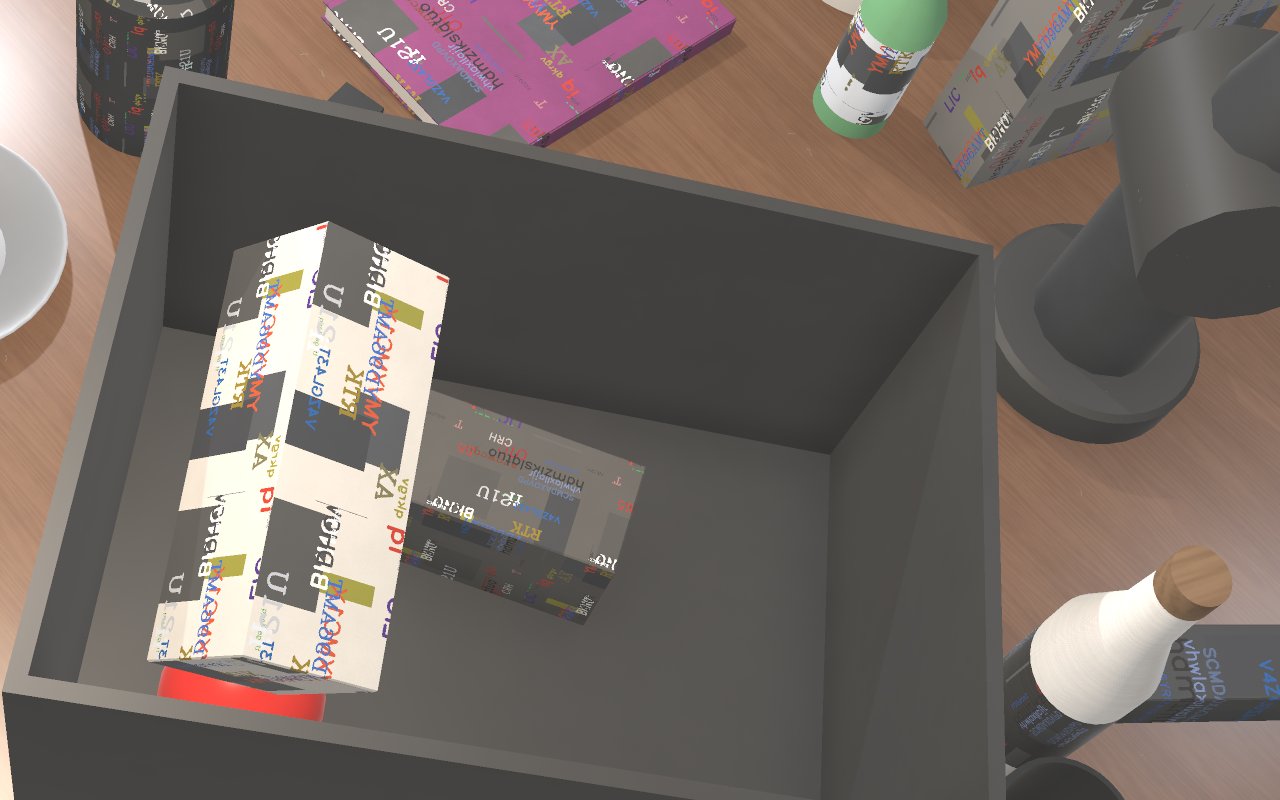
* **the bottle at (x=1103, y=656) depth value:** 89.2 cm
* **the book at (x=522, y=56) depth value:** 116.6 cm
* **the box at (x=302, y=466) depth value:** 80.8 cm
